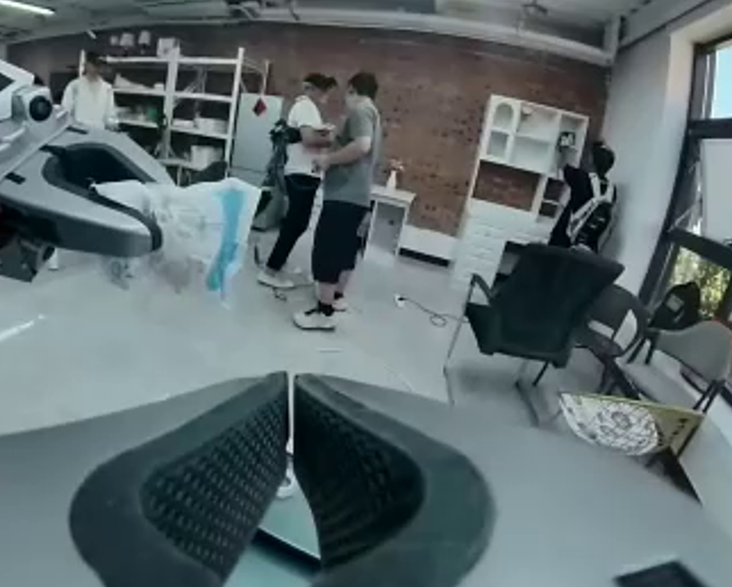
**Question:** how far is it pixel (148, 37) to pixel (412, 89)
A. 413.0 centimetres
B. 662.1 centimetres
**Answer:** A. 413.0 centimetres

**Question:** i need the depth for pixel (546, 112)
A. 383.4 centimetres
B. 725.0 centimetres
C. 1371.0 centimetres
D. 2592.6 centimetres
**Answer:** A. 383.4 centimetres

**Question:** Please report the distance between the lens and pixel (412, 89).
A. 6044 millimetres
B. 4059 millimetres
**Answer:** B. 4059 millimetres

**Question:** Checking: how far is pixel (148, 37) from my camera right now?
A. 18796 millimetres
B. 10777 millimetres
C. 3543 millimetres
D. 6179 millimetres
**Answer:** C. 3543 millimetres

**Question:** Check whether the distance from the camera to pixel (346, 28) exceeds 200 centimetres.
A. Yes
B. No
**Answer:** A. Yes

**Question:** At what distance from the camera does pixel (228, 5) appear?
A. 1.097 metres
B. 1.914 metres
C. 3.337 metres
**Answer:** C. 3.337 metres

